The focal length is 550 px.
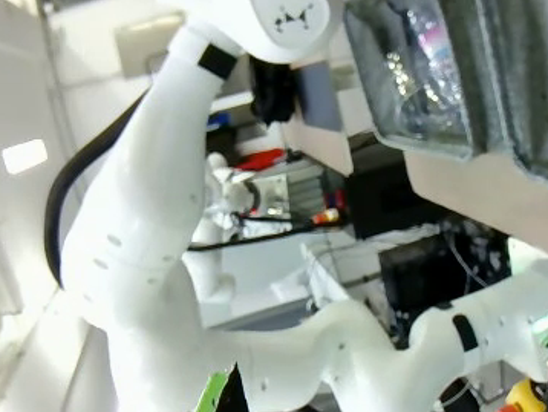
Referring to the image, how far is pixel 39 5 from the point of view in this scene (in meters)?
3.807

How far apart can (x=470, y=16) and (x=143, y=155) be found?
1.153ft

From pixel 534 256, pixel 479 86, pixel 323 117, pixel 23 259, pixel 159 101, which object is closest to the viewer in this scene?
pixel 159 101

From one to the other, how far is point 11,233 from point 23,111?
3.410ft

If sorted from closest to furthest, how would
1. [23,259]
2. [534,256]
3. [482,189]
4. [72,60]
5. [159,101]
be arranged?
1. [159,101]
2. [482,189]
3. [534,256]
4. [23,259]
5. [72,60]

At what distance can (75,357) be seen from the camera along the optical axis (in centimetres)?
330.6

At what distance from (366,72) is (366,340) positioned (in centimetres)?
38.6

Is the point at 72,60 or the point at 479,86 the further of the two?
the point at 72,60

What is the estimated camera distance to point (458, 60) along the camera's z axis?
0.536m

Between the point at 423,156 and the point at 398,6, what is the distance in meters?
0.249

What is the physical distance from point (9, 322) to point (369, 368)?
255.9cm

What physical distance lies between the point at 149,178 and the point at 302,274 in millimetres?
2319

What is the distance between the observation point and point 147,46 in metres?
4.277

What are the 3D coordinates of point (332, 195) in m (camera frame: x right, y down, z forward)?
(0.212, -0.039, 2.030)

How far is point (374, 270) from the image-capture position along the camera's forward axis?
116.82 inches

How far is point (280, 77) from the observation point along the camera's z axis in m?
1.966

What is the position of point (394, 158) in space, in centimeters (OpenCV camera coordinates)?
(40.8, -16.4, 189.5)

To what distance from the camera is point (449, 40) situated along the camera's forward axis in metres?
0.531

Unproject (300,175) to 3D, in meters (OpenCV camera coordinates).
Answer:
(0.103, -0.119, 2.194)

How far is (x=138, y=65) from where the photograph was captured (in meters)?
4.305

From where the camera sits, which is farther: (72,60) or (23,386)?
(72,60)

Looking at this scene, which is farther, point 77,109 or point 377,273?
point 77,109

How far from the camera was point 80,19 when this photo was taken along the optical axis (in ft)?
13.434
